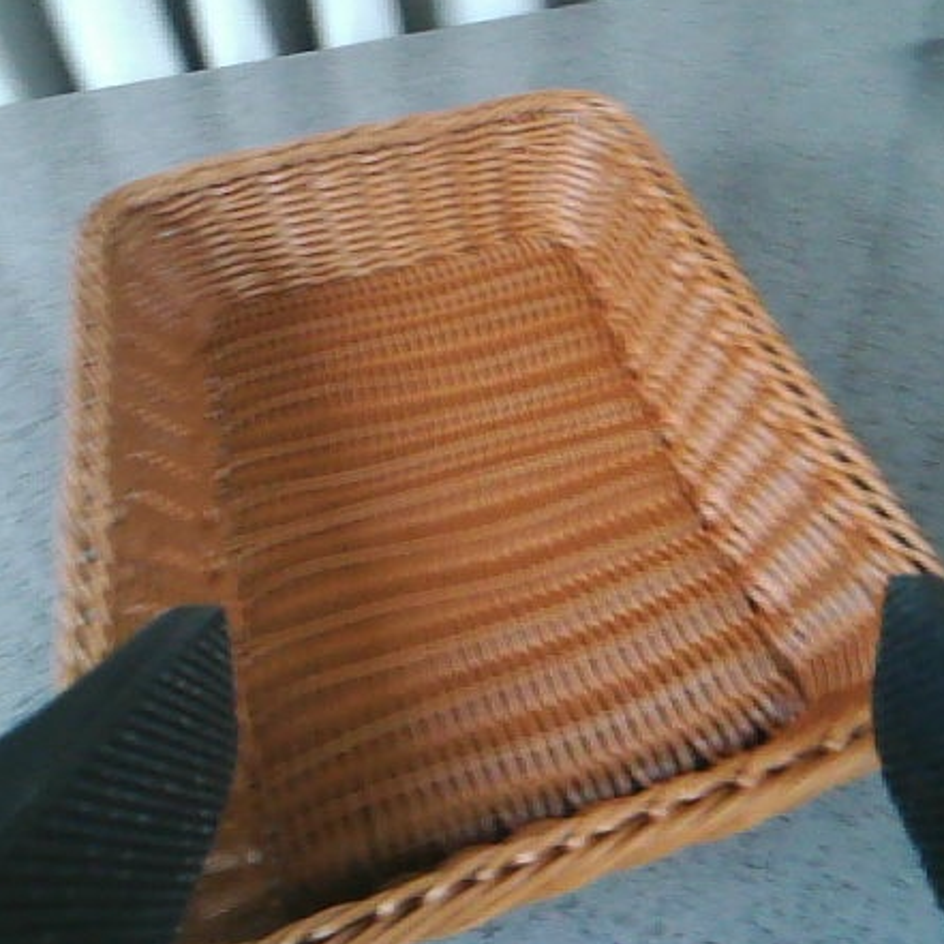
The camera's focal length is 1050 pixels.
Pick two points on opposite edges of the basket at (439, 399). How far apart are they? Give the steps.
True size ≈ 24.5 cm
Opposite edges: (58, 642), (806, 374)
Apparent size = √((806 − 58)² + (642 − 374)²) = 795 px
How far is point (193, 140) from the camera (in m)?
0.60
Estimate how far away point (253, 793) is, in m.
0.32
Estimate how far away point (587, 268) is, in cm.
48.3
